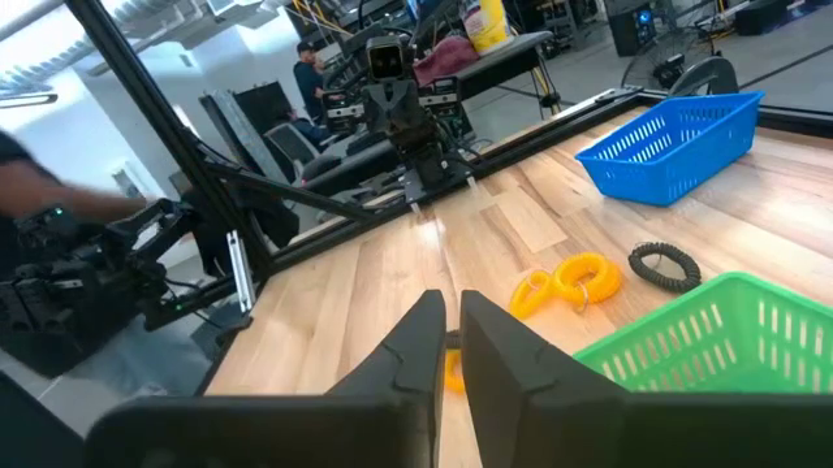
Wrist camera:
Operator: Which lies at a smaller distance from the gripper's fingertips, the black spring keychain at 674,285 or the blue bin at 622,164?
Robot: black spring keychain
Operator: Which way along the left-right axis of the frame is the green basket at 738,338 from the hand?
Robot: right
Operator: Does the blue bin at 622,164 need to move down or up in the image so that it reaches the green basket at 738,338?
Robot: down
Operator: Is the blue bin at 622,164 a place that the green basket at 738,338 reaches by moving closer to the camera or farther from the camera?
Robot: farther
